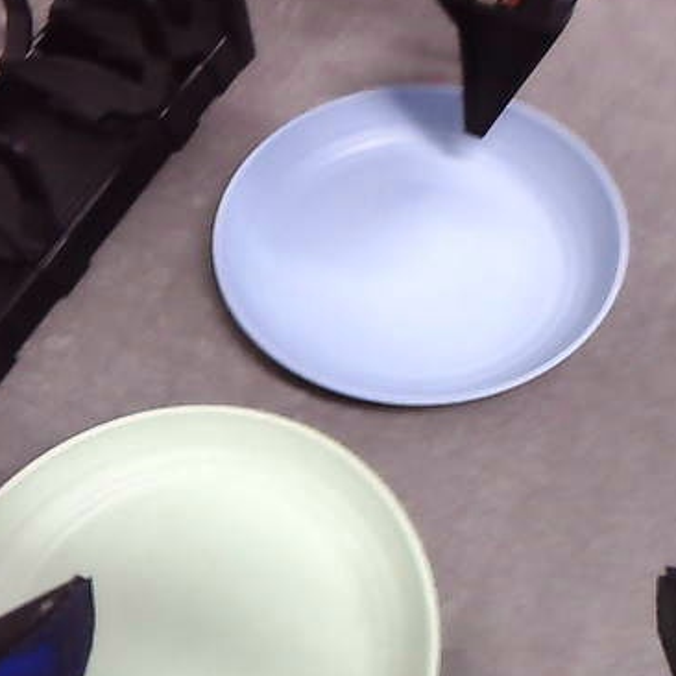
the plate at (x=414, y=263) distance (gripper tips) = 318mm.
